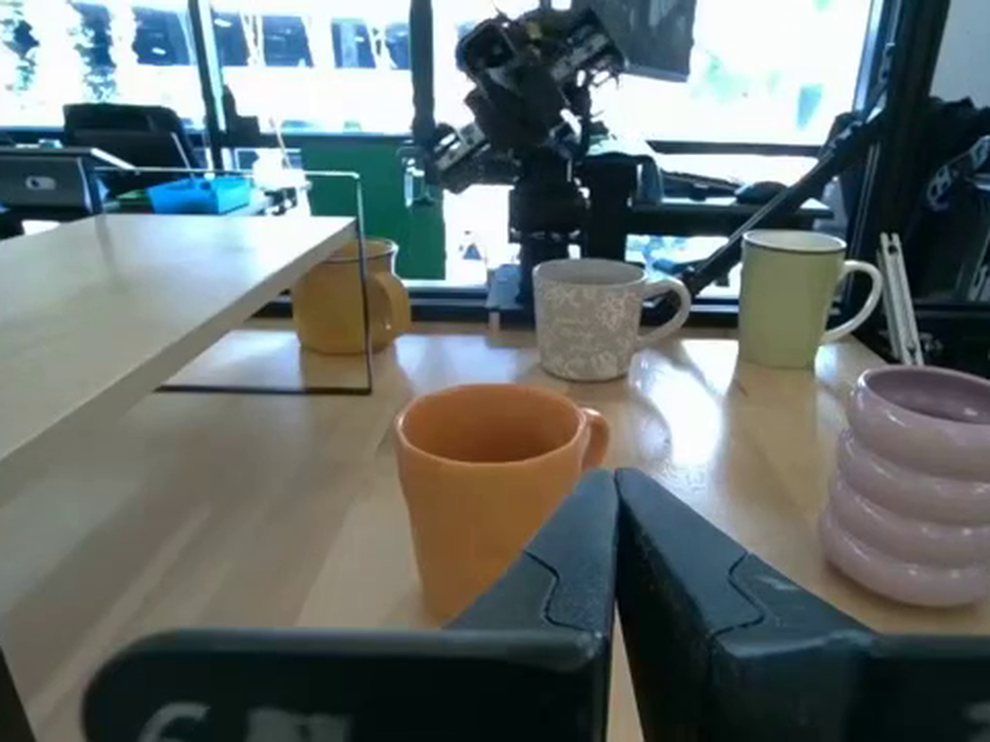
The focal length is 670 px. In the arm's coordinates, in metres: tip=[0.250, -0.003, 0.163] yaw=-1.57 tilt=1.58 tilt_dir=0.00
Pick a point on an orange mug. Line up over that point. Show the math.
Orange mug: pixel (502, 444)
Where the gripper would land: below the picture
Gap right in the picture ≈ -0.029 m
Gap up in the picture ≈ 0.210 m
Picture right, in the arm's axes = (cos(yaw), sin(yaw)) = (cos(-1.57), sin(-1.57)) = (0.001, -1.000)
Picture up, in the arm's axes = (-sin(yaw), cos(yaw)) = (1.000, 0.001)
Move = gap right × picture right + gap up × picture up = -0.029 × (0.001, -1.000) + 0.210 × (1.000, 0.001) = (0.210, 0.029) m
New position = tip + move = (0.250, -0.003) + (0.210, 0.029) = (0.460, 0.026) m
Distance to move = √(0.210² + 0.029²) = 0.212 m
Lined up before the move (within 0.02 m)? 0.212 ≥ 0.02, so no
